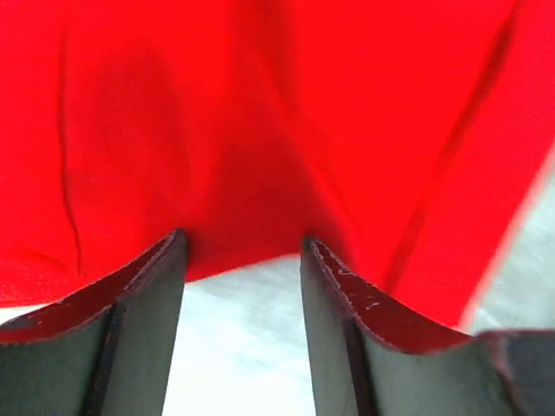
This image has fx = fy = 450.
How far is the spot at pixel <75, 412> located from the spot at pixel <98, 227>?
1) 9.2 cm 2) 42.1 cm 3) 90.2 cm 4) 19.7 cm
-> 1)
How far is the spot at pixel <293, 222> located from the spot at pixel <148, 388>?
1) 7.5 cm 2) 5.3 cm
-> 1)
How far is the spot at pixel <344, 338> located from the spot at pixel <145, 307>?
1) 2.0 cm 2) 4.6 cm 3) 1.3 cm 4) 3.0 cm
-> 2)
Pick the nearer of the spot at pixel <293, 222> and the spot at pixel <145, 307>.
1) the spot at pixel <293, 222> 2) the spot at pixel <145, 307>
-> 2)
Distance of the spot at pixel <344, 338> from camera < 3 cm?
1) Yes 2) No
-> 2)
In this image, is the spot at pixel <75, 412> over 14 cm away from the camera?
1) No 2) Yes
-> 1)
